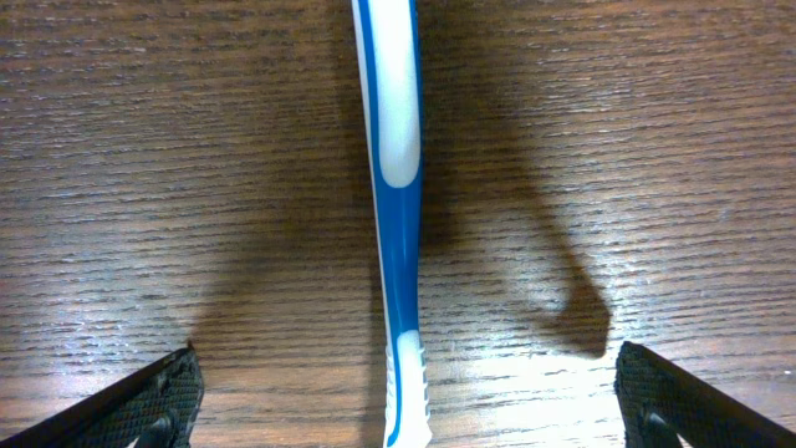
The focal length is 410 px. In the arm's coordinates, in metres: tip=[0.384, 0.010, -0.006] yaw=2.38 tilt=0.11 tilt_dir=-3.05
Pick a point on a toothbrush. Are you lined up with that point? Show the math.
Toothbrush: at (386, 19)
Spot straight below the gripper: (393, 370)
Gap right in the picture ≈ -0.002 m
Gap up in the picture ≈ 0.074 m
Picture right, in the arm's axes = (cos(yaw), sin(yaw)) = (cos(2.38), sin(2.38)) = (-0.724, 0.690)
Picture up, in the arm's axes = (-sin(yaw), cos(yaw)) = (-0.690, -0.724)
Move = gap right · picture right + gap up · picture up = -0.002 · (-0.724, 0.690) + 0.074 · (-0.690, -0.724) = (-0.050, -0.055) m
New position = tip + move = (0.384, 0.010) + (-0.050, -0.055) = (0.334, -0.045) m
Distance to move = √((-0.050)² + (-0.055)²) = 0.074 m
Lined up (within 0.02 m)? 0.074 ≥ 0.02, so no
